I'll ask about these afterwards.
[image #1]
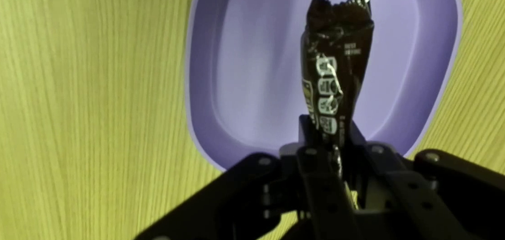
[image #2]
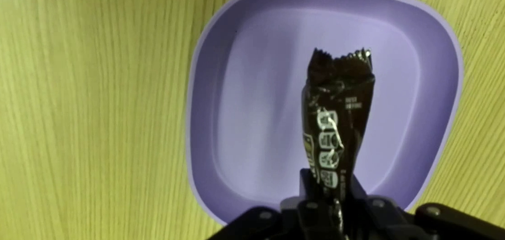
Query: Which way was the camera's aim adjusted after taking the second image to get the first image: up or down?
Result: down
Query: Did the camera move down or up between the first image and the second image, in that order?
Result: up
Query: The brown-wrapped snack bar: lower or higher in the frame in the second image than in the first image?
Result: lower
